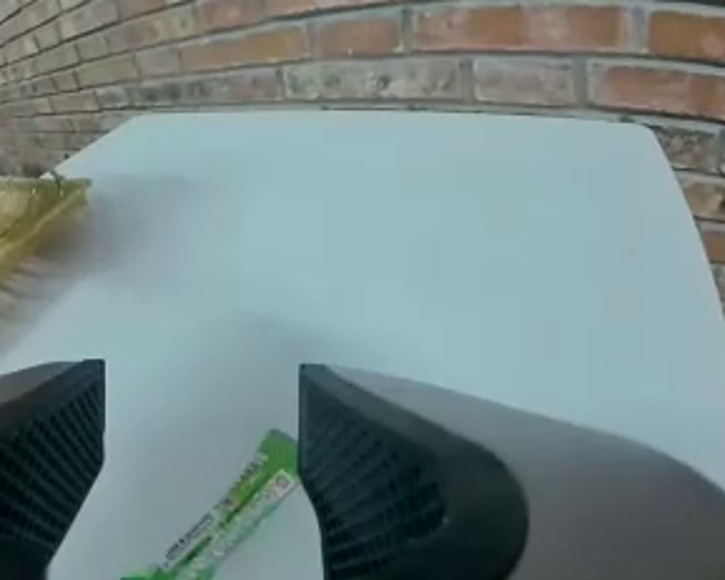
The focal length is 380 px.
* **the point at (x=490, y=104) / the point at (x=264, y=43) distance (centimetres):** 30.1
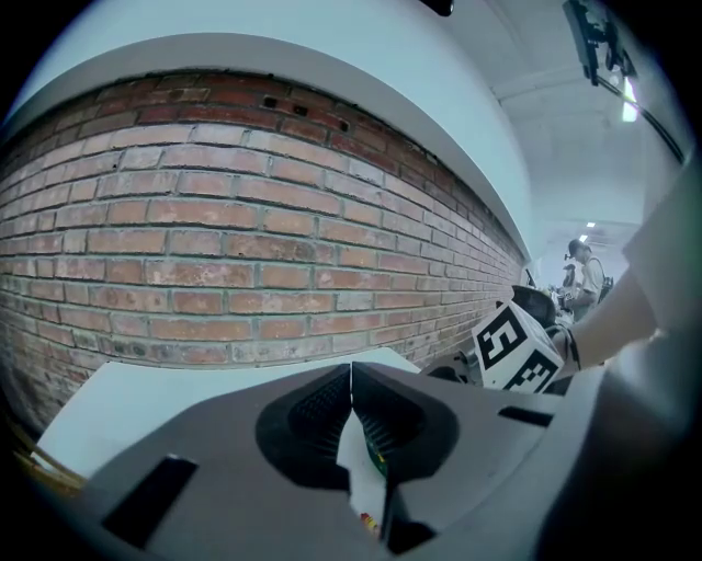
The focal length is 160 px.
* **the point at (x=278, y=207) / the point at (x=328, y=210) distance (centimetres):** 11.5
